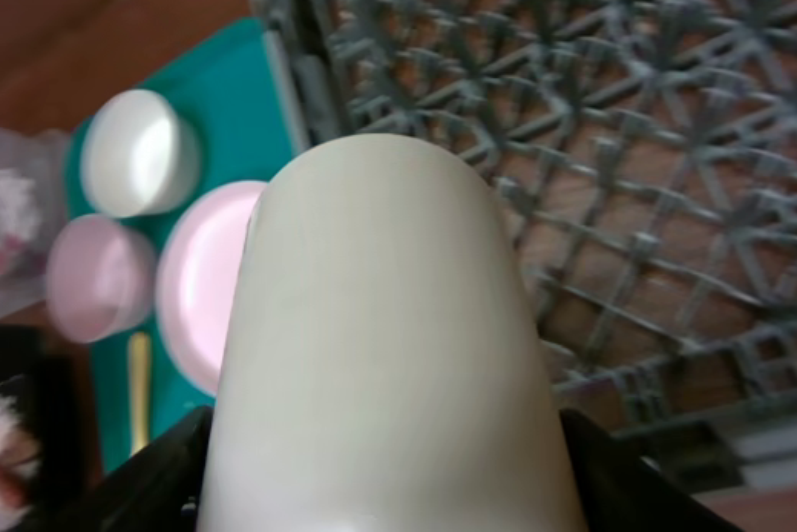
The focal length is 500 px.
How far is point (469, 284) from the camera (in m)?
0.084
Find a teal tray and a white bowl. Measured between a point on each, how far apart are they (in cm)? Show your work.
Teal tray: pixel (216, 85), depth ≈ 48.1 cm
White bowl: pixel (138, 172), depth ≈ 49.4 cm
Difference in the image plane ≈ 11.7 cm
Depth difference = 49.4 - 48.1 = 1.3 cm
Total distance = √(difference in the image plane² + depth difference²) = √(11.7² + 1.3²) = 11.8 cm
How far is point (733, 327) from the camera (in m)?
0.289
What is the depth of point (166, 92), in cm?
50.8
